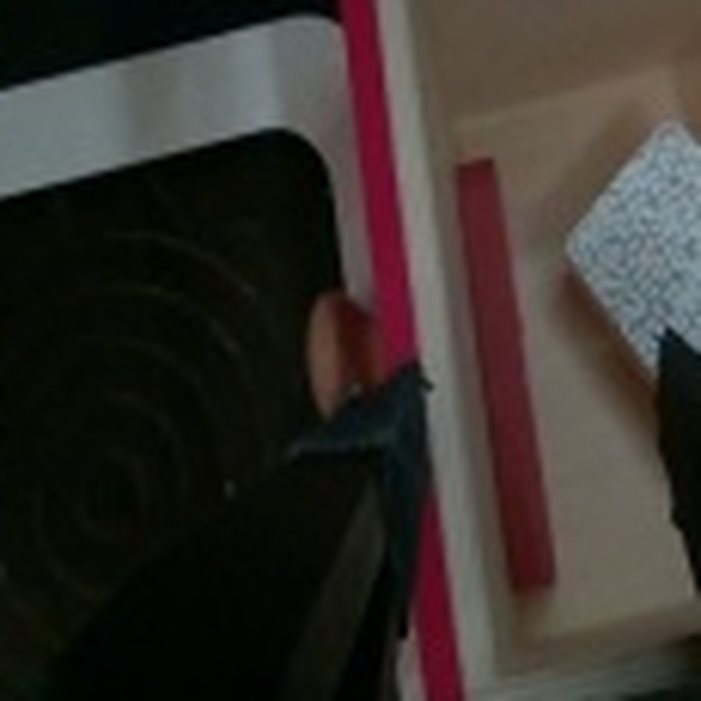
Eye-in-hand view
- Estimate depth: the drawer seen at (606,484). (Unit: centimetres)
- roughly 22.7 centimetres
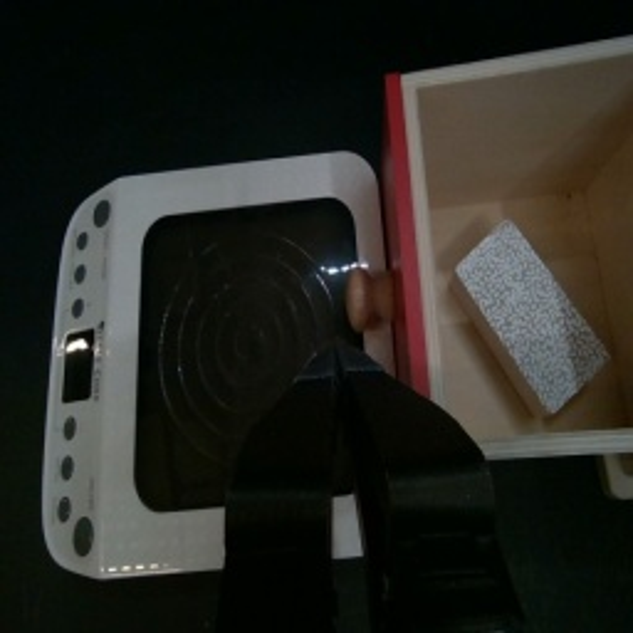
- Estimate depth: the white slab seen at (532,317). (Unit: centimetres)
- roughly 19.3 centimetres
